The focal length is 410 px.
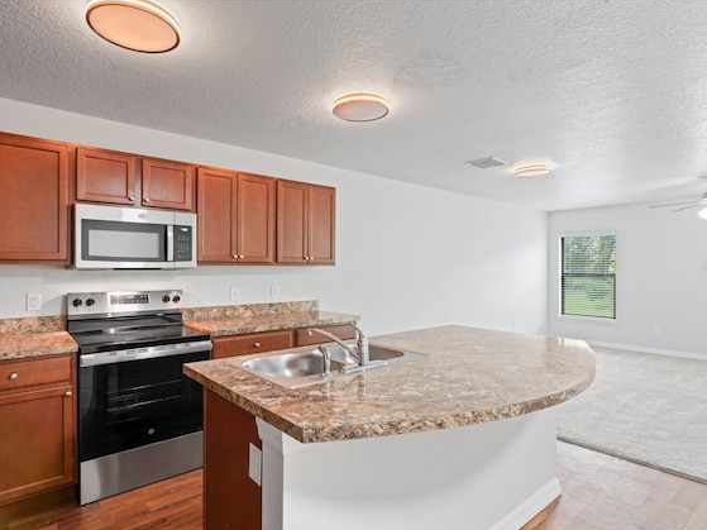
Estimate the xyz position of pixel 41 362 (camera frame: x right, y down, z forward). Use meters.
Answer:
(-1.74, 0.54, 2.21)

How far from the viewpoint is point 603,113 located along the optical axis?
9.25 feet

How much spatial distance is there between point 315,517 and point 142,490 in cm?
180

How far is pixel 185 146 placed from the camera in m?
3.31

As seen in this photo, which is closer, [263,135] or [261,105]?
[261,105]

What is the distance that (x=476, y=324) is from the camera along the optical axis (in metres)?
6.17

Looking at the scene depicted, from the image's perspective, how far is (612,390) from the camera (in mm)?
4589

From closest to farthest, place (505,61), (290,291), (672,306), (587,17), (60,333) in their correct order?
(587,17) → (505,61) → (60,333) → (290,291) → (672,306)

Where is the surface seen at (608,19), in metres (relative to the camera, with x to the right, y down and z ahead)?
(1.10, -1.06, 1.78)

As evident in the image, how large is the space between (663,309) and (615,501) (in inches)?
203

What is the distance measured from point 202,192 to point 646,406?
15.2 feet

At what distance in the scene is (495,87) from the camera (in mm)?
2431

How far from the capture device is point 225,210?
3.28 metres

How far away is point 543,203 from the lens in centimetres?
664

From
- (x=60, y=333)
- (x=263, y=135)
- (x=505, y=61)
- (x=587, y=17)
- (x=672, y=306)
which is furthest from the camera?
(x=672, y=306)

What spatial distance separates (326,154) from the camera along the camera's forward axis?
3859 mm

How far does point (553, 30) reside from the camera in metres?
1.86

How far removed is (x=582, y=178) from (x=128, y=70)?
15.4ft

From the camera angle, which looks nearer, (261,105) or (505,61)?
(505,61)

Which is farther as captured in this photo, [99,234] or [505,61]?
[99,234]

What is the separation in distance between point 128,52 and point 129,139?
120 centimetres

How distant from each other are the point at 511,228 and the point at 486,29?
5454 millimetres

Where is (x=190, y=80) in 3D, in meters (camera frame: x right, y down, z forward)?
(-0.94, -1.06, 2.31)
